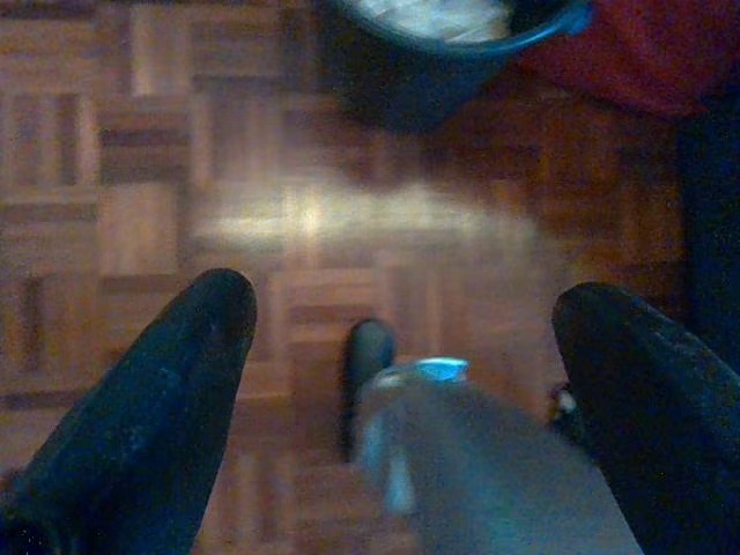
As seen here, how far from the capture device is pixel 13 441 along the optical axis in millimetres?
607

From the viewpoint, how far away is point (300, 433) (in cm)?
62.9

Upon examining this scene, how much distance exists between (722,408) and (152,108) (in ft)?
2.366

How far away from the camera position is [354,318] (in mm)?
640

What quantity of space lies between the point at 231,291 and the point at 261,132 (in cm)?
60.5

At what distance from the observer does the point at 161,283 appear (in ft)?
2.055

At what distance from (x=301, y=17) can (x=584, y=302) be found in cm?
68.8

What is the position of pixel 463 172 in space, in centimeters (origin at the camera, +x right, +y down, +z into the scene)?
(12.6, -14.8, 66.2)

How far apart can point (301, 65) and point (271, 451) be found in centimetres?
53.1

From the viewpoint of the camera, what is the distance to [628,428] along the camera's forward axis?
0.076 metres

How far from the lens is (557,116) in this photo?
2.210ft

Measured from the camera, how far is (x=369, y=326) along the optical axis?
24.54 inches

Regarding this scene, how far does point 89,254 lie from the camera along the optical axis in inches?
24.56

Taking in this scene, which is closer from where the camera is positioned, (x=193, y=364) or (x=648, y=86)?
(x=193, y=364)

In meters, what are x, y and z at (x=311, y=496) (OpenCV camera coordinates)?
(-0.083, 0.293, 0.627)

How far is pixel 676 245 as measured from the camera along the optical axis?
26.81 inches

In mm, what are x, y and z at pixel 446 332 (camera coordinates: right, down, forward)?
(101, 76, 647)

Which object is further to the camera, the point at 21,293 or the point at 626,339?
the point at 21,293

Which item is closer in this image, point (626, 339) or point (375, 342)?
point (626, 339)

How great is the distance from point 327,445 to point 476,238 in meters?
0.349
